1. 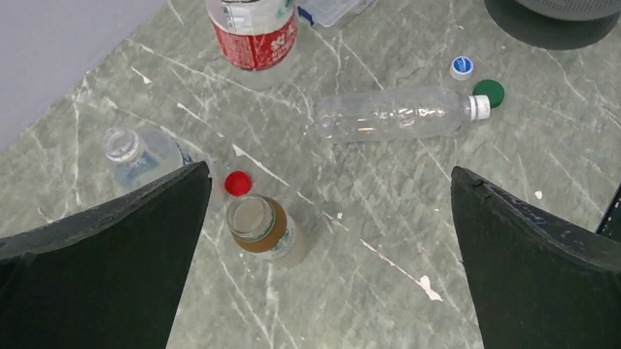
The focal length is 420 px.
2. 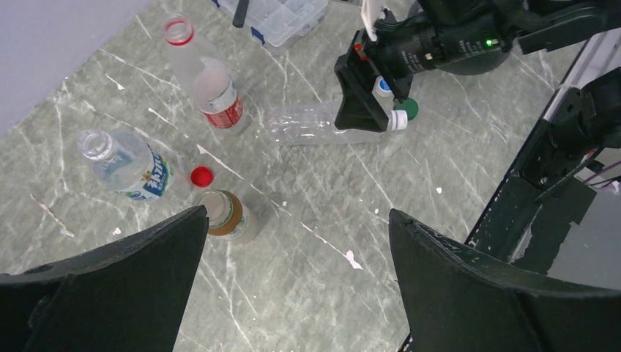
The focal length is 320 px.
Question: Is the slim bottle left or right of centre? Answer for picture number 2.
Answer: Left.

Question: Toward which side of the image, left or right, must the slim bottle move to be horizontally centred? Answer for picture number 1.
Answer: Left.

